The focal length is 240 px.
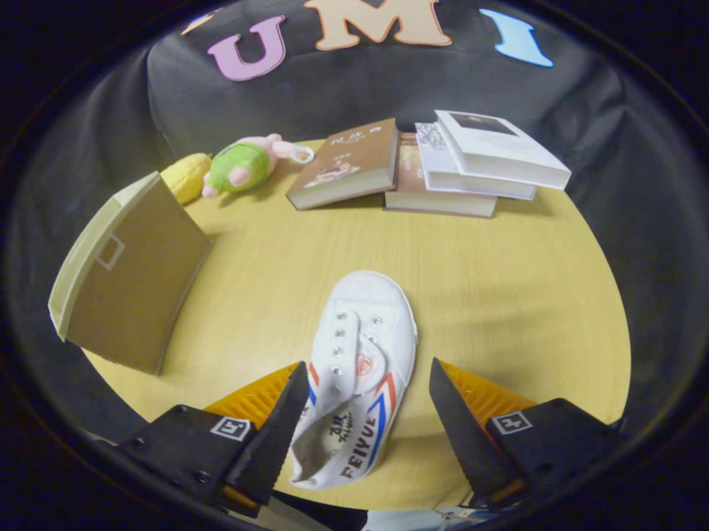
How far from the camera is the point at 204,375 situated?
237 mm

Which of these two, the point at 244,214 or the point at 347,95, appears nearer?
the point at 244,214

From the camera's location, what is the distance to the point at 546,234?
0.917 ft

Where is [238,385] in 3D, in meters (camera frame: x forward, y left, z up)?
(0.226, 0.138, -0.157)

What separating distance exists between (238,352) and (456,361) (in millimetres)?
249

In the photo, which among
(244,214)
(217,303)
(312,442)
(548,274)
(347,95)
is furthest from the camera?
(347,95)

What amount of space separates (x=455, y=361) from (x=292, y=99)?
0.87 meters

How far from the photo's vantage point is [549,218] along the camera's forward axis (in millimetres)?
297

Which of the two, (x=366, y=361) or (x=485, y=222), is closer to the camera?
(x=366, y=361)

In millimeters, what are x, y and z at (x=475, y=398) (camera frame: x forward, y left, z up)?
(88, -57, -73)

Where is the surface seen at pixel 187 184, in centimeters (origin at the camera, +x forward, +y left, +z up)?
(44.5, 40.1, 22.6)

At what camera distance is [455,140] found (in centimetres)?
27.9

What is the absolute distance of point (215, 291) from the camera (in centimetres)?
31.5

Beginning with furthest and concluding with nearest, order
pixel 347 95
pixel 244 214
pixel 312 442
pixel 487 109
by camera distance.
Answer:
pixel 347 95
pixel 487 109
pixel 244 214
pixel 312 442

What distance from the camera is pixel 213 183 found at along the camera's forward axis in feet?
1.29

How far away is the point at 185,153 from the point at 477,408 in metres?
1.19

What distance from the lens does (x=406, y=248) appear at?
1.006ft

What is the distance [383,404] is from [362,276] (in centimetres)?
13.8

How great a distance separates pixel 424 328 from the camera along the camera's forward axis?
24.1 cm

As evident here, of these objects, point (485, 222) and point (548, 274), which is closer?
point (548, 274)

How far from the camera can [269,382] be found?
0.374 ft

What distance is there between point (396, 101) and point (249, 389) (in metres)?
0.80

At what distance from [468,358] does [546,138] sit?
28.91 inches
